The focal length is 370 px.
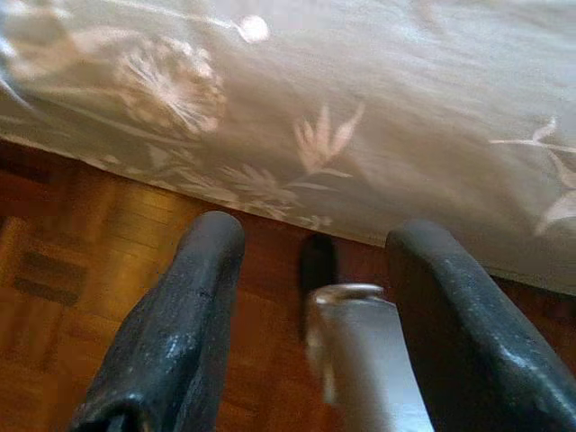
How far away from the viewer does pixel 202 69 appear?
9.98 inches

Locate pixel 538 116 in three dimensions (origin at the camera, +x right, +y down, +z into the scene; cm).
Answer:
(16.3, -6.4, 23.4)

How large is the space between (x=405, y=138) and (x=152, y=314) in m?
0.226

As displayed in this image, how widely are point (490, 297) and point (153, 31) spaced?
0.269m

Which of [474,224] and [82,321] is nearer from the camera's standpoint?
[474,224]

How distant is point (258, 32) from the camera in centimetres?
24.5

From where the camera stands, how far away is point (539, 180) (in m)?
0.246

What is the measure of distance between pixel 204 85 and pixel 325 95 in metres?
0.086

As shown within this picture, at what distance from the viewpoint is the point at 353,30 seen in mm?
241

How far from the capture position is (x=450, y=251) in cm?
7.6

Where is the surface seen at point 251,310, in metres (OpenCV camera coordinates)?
(-0.070, 0.179, 0.679)

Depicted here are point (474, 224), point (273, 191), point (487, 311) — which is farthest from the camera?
point (273, 191)

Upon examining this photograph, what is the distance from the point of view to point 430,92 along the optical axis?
0.238 meters

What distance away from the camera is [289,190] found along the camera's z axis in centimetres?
34.3

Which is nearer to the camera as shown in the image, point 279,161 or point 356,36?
point 356,36

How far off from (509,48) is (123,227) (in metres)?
0.663

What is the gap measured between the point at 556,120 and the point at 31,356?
34.16 inches

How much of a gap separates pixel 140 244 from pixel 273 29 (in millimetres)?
552

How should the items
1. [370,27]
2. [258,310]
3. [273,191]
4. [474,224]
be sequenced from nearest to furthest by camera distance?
[370,27] < [474,224] < [273,191] < [258,310]

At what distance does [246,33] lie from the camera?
0.246 meters

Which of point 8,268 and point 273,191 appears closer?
point 273,191

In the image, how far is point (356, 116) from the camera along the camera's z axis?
0.817 feet

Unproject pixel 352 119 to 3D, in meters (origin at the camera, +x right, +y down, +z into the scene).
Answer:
(0.044, -0.066, 0.250)
